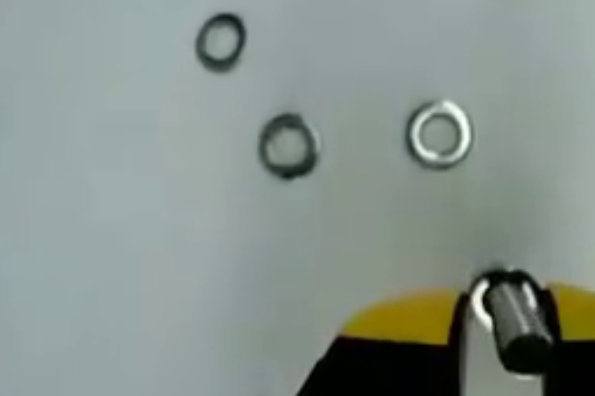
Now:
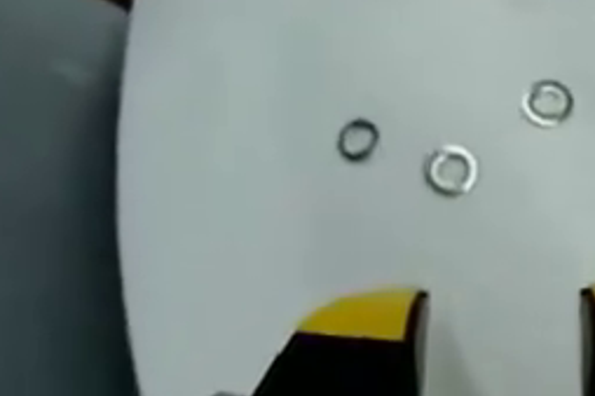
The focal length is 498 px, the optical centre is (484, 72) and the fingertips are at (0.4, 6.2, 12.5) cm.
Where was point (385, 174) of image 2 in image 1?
[230, 107]
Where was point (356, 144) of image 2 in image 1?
[219, 48]
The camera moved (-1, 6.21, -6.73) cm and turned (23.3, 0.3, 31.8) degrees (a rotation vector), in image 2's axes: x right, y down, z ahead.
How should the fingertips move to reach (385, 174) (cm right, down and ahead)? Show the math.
Same point in image 1: (230, 107)
Lens distortion: large, but it has little effect on this depth
With the camera's turn undone = (230, 107) rotated by (-23.3, -0.3, -31.8) degrees = (308, 484)
Disparity in y = 484 - 174 = 310 px
Pixels from centre = 484 - 72 = 412 px
Depth = (focal length · move down - pixels from centre · move ahead) / disparity = (498 · 6.21 - 412 · (-6.73)) / 310 = (3092.58 - (-2772.76)) / 310 = 5865.34 / 310 = 18.9 cm
Right of the camera ≈ -3.9 cm
Down from the camera ≈ 4.0 cm
Offset = (right, down, depth) - fingertips = (-3.9, 4.0, 18.9) - (0.4, 6.2, 12.5) = (-4.3, -2.2, 6.4) cm
Would the fingertips close on that exact spot? no
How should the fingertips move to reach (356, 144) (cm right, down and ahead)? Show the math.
Same point in image 1: (219, 48)
Lens distortion: large, but it has little effect on this depth
With the camera's turn undone = (219, 48) rotated by (-23.3, -0.3, -31.8) degrees = (272, 419)
Disparity in y = 419 - 144 = 275 px
Pixels from centre = 419 - 72 = 347 px
Depth = (focal length · move down - pixels from centre · move ahead) / disparity = (498 · 6.21 - 347 · (-6.73)) / 275 = (3092.58 - (-2335.31)) / 275 = 5427.89 / 275 = 19.7 cm
Right of the camera ≈ -5.2 cm
Down from the camera ≈ 3.0 cm
Offset = (right, down, depth) - fingertips = (-5.2, 3.0, 19.7) - (0.4, 6.2, 12.5) = (-5.6, -3.2, 7.2) cm
Would the fingertips close on that exact spot? no
